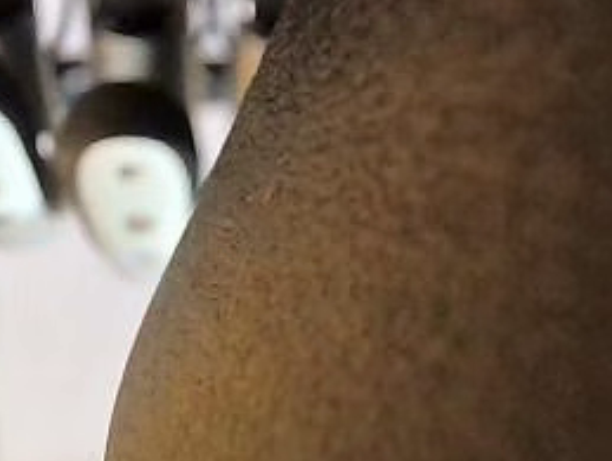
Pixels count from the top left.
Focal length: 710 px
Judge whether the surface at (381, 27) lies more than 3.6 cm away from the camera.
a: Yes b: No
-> a
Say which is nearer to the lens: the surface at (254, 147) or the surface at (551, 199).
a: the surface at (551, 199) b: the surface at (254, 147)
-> a
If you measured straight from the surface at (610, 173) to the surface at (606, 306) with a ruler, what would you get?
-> 0.7 cm
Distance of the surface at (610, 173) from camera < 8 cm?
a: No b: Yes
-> b
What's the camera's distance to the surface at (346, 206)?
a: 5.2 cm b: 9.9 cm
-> a
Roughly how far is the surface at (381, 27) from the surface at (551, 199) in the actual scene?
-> 2.1 cm
